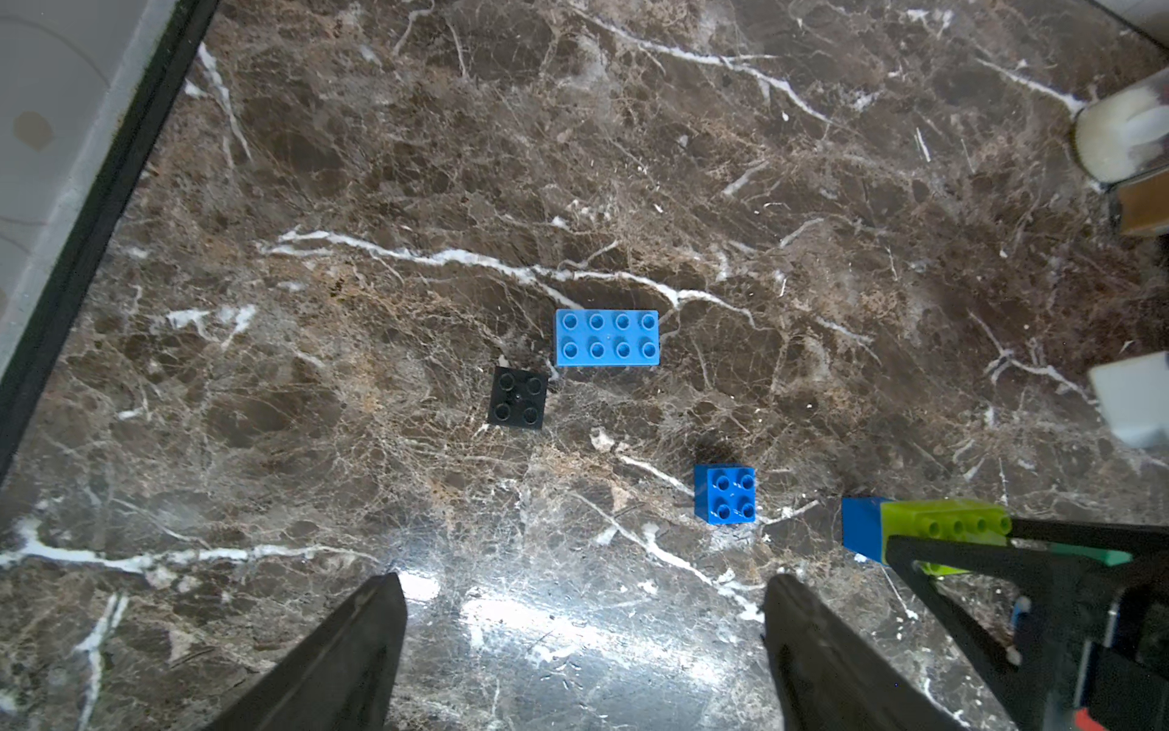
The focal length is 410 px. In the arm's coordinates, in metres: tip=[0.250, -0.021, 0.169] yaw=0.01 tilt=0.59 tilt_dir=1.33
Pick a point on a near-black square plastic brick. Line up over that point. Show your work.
Near-black square plastic brick: pixel (517, 387)
Spot straight below the gripper: (535, 479)
Offset right in the picture ≈ -0.011 m
Offset up in the picture ≈ 0.052 m
Picture right, in the arm's axes = (cos(yaw), sin(yaw)) = (cos(0.01), sin(0.01)) = (1.000, 0.010)
Picture up, in the arm's axes = (-sin(yaw), cos(yaw)) = (-0.010, 1.000)
Move = offset right * picture right + offset up * picture up = -0.011 * (1.000, 0.010) + 0.052 * (-0.010, 1.000) = (-0.012, 0.052) m
Goal = tip + move = (0.250, -0.021) + (-0.012, 0.052) = (0.238, 0.031) m
Length of the move = sqrt((-0.012)^2 + 0.052^2) = 0.053 m
Lined up before moving (within 0.02 m)? 0.053 >= 0.02, so no
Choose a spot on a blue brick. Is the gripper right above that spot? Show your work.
Blue brick: pixel (598, 336)
Spot straight below the gripper: (535, 479)
Offset right in the picture ≈ 0.036 m
Offset up in the picture ≈ 0.081 m
Picture right, in the arm's axes = (cos(yaw), sin(yaw)) = (cos(0.01), sin(0.01)) = (1.000, 0.010)
Picture up, in the arm's axes = (-sin(yaw), cos(yaw)) = (-0.010, 1.000)
Move = offset right * picture right + offset up * picture up = 0.036 * (1.000, 0.010) + 0.081 * (-0.010, 1.000) = (0.035, 0.081) m
Goal = tip + move = (0.250, -0.021) + (0.035, 0.081) = (0.285, 0.060) m
Length of the move = sqrt(0.035^2 + 0.081^2) = 0.088 m
Lined up (within 0.02 m)? 0.088 >= 0.02, so no
